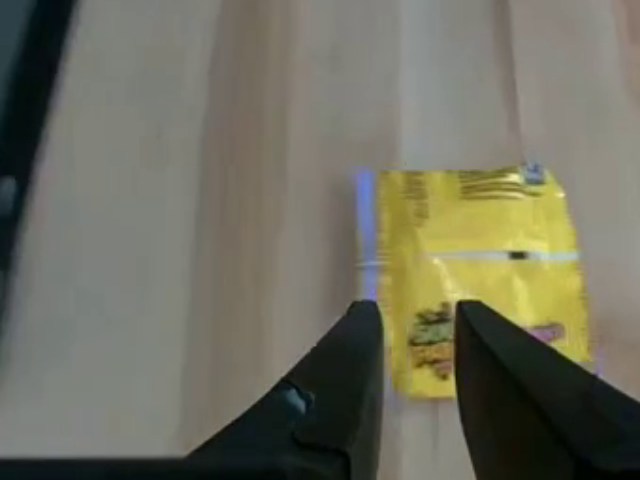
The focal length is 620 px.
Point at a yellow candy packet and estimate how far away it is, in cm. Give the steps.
Position in the image: (465, 230)
Edge pixels: (363, 287), (580, 271)
Apparent size = sqrt((580 - 363)^2 + (287 - 271)^2) = 218 px
True size ≈ 7.4 cm
Depth = focal length * true size / apparent size = 620 * 7.4 / 218 = 21.0 cm
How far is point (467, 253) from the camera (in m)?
0.20
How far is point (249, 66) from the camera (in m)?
0.25
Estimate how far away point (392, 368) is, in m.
0.20
